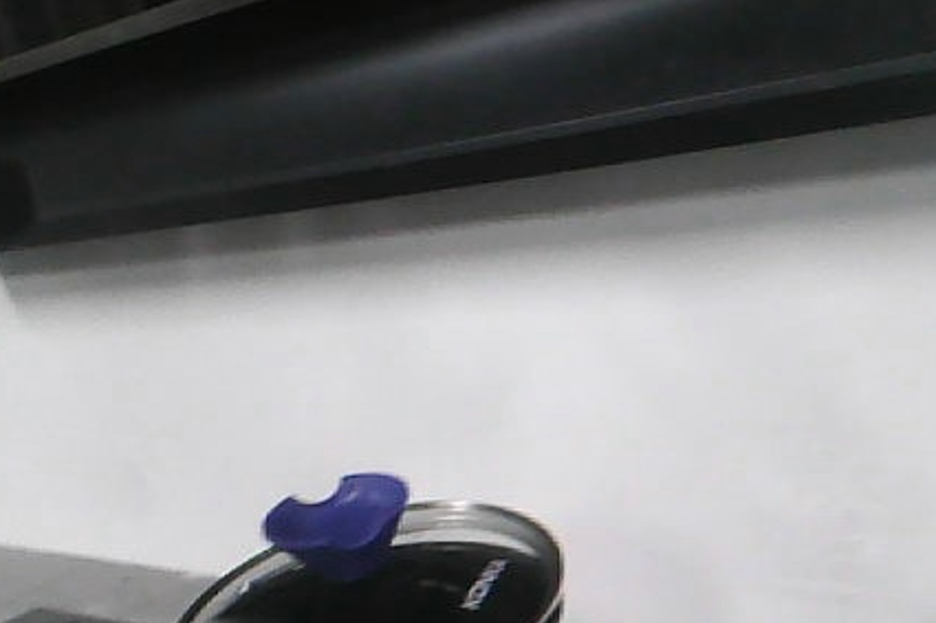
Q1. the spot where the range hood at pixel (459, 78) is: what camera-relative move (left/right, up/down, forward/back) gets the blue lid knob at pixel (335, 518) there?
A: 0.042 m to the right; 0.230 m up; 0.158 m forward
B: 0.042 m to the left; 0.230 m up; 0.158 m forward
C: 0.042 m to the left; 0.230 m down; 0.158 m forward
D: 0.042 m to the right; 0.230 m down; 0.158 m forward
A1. A

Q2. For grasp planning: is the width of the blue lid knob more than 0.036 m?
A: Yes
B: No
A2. A

